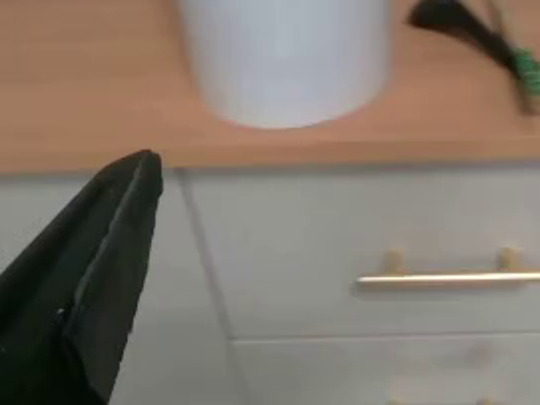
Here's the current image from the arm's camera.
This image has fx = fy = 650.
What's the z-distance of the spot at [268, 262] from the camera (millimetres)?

511 millimetres

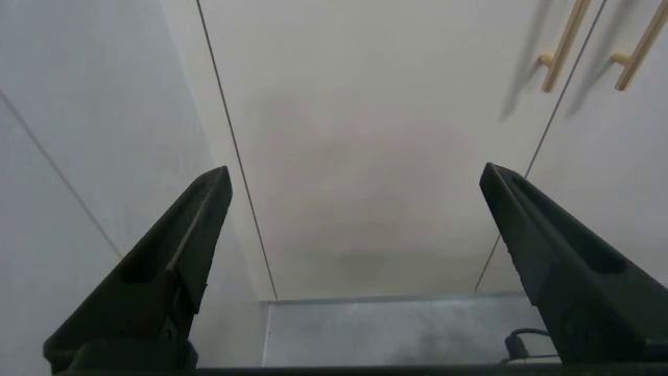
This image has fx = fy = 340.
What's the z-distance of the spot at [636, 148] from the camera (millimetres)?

455 millimetres

